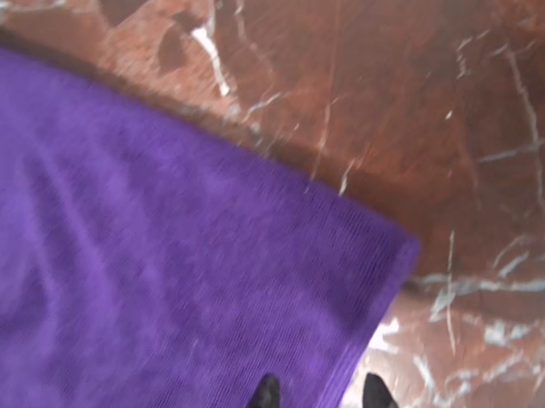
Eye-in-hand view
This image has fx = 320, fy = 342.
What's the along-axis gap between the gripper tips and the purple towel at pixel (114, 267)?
2.0 inches

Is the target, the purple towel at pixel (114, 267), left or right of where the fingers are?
left

